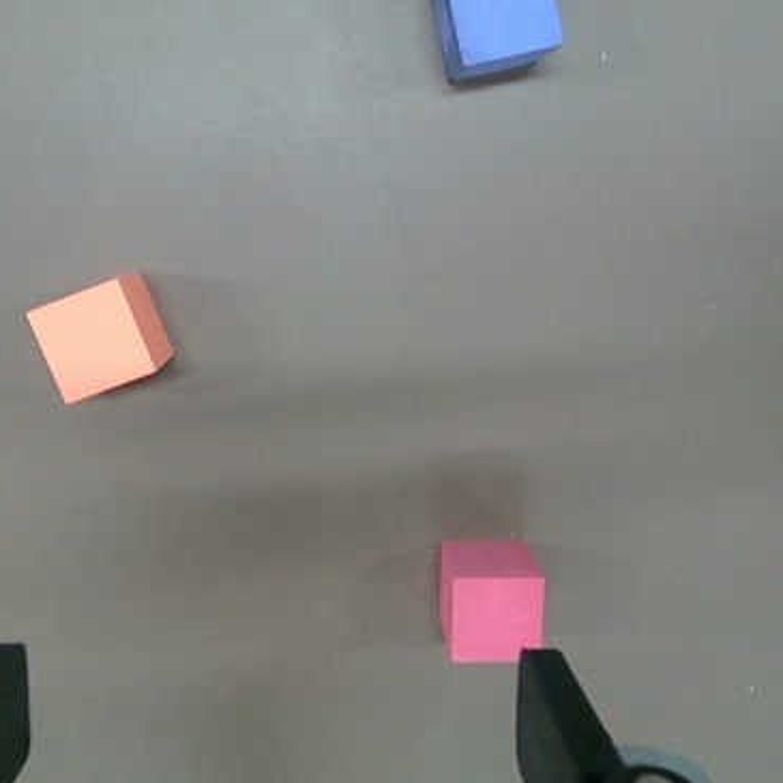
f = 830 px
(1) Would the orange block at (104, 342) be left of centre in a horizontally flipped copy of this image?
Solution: no
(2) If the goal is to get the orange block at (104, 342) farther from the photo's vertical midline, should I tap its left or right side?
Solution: right
